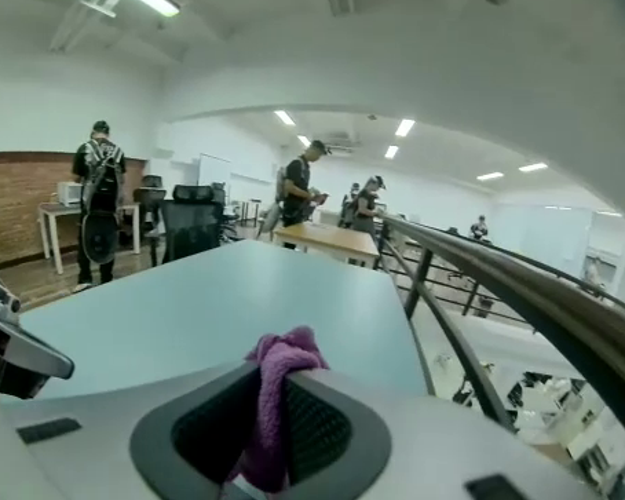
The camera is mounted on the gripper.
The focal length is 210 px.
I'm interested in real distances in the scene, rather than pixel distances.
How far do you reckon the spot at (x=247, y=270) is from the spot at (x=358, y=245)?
They're about 115.7 centimetres apart.
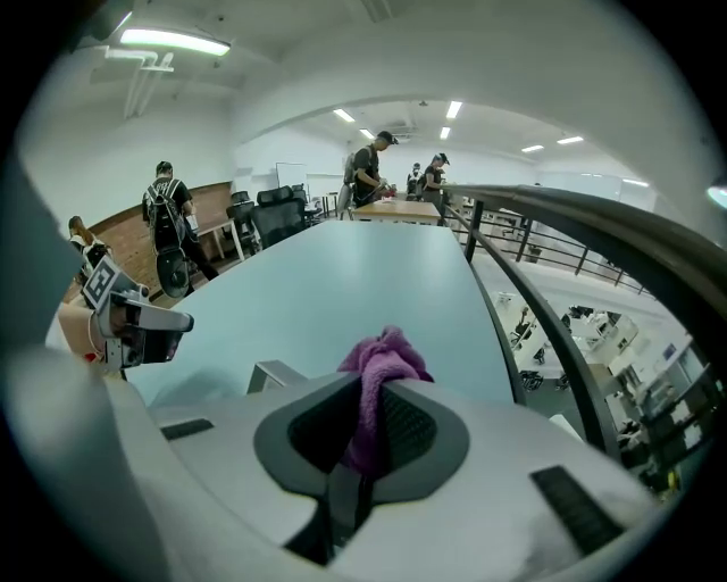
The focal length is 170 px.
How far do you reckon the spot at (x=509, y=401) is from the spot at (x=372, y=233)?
They're about 83.6 centimetres apart.
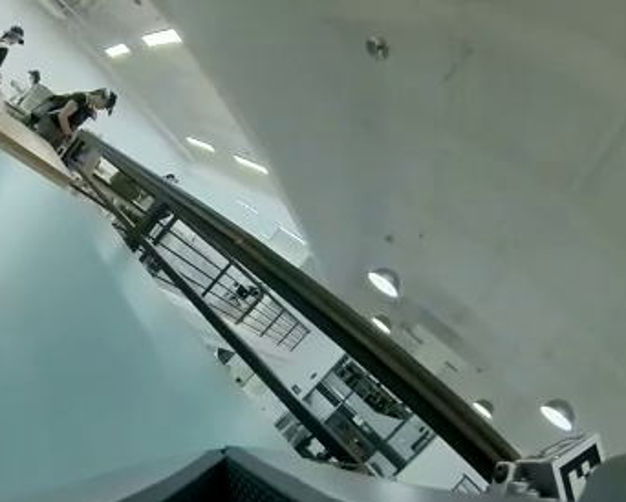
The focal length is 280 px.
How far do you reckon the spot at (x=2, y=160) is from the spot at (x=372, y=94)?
They're about 353.2 centimetres apart.
